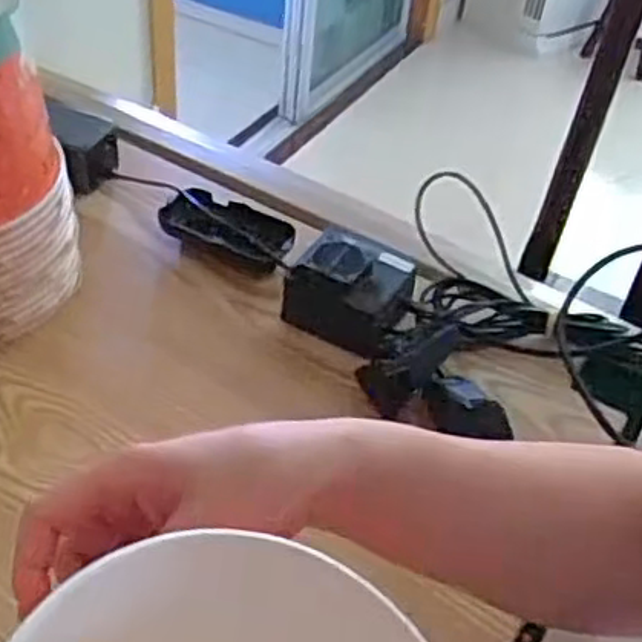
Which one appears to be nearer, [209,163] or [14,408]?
[14,408]

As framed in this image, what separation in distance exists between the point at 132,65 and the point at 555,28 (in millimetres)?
1506

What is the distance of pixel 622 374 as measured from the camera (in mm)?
671

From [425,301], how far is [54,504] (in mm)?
364

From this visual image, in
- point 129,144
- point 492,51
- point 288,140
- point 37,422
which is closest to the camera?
point 37,422

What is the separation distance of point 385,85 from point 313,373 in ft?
6.33

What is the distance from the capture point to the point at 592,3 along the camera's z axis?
8.808ft

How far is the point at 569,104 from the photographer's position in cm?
268.7

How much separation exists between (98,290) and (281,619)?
0.39 meters

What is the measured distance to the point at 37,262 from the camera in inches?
23.80

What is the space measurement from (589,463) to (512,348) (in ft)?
0.65

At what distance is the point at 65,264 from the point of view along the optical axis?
2.103 ft

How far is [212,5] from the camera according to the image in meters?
2.40

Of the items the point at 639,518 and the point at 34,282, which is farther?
the point at 34,282

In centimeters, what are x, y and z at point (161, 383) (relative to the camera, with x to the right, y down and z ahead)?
(-11.0, 4.3, 62.3)

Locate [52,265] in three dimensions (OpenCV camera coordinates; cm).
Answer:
(-18.9, -3.9, 62.5)

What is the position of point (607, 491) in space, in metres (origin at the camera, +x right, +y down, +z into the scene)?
(0.137, 0.081, 0.453)

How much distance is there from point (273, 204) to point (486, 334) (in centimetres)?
22.3

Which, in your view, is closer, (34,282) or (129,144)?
(34,282)

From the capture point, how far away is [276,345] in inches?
25.82

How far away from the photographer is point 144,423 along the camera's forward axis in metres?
0.59

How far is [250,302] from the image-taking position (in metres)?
0.68

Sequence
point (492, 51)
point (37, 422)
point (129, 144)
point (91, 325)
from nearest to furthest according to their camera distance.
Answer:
point (37, 422) → point (91, 325) → point (129, 144) → point (492, 51)
